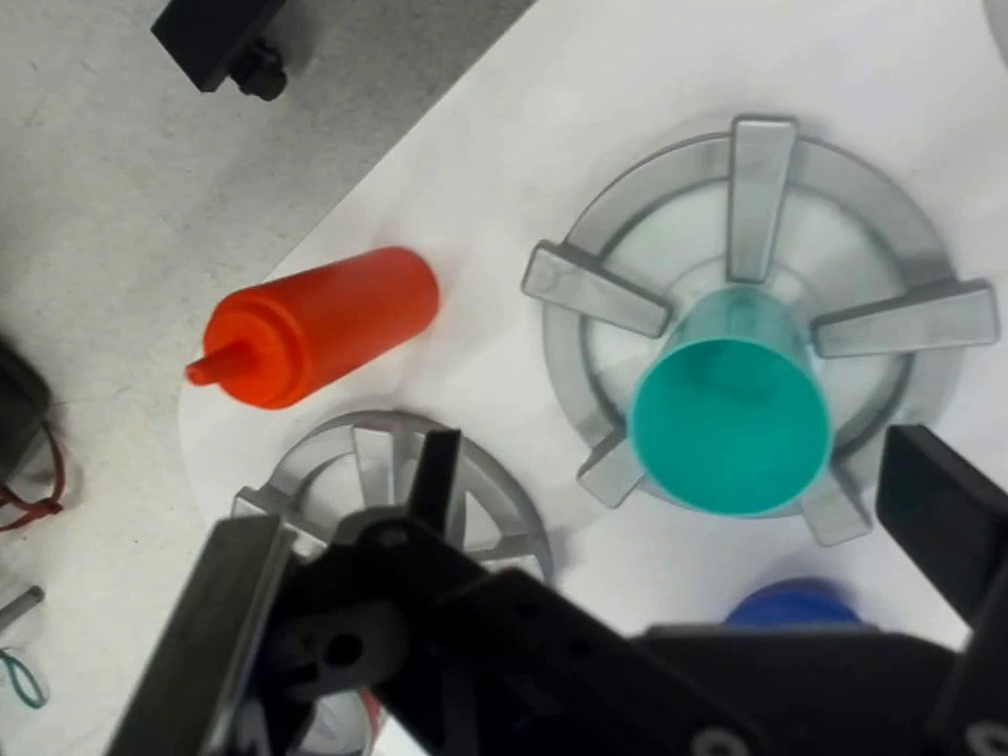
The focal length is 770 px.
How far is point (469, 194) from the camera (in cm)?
28.8
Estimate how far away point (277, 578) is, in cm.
10.3
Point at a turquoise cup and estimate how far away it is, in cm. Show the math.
Location: (731, 423)
Edge pixels: (632, 446), (812, 372)
Span in pixels = sqrt((812 - 632)^2 + (446 - 372)^2) = 195 px
Physical span ≈ 5.0 cm
Distance from the camera = focal length * physical span / span in pixels = 770 * 5.0 / 195 = 19.7 cm
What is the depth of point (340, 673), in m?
0.114
